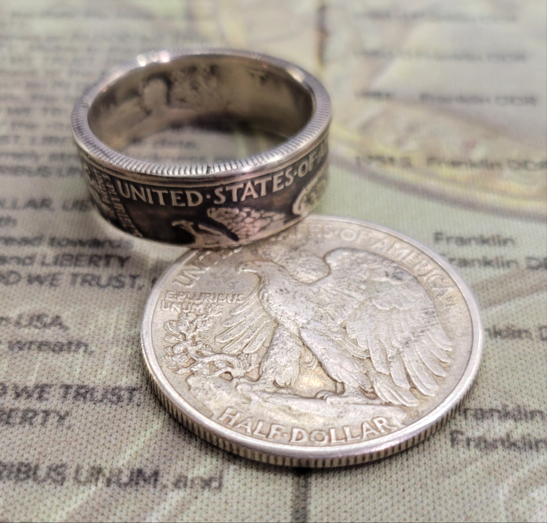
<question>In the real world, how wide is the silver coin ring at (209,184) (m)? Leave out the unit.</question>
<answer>0.024</answer>
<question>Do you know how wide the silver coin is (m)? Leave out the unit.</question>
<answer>0.029</answer>
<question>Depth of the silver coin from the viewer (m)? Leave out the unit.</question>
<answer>0.080</answer>
